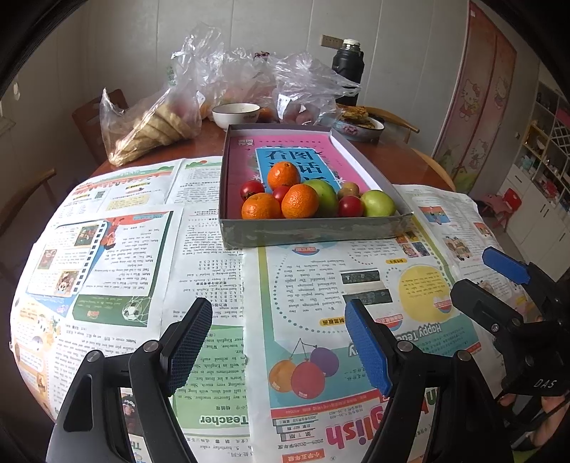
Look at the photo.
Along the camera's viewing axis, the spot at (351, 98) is 56 centimeters out.
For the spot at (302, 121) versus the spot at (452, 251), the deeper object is the spot at (302, 121).
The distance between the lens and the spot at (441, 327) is 17 centimeters.
